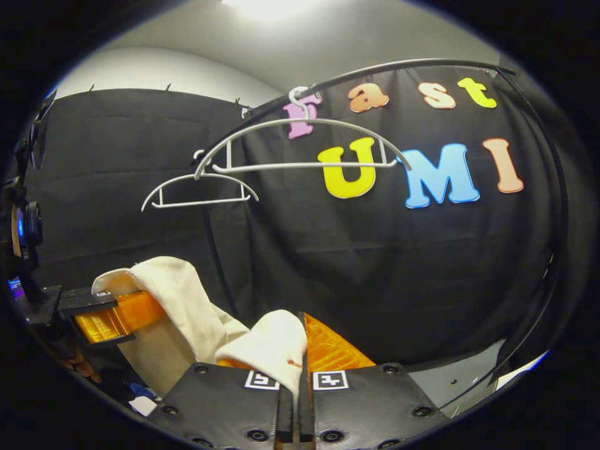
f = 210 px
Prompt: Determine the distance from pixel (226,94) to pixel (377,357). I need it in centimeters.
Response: About 295.1 cm.

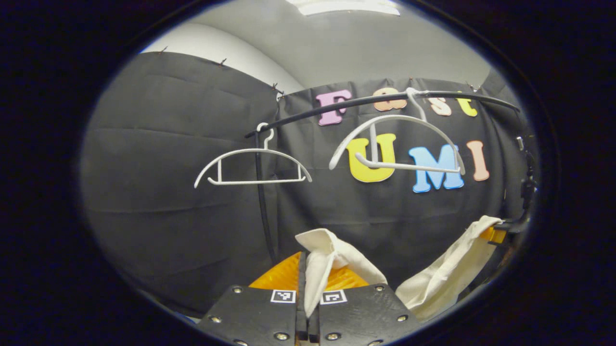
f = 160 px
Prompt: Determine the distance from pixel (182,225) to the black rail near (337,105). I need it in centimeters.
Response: About 87.0 cm.

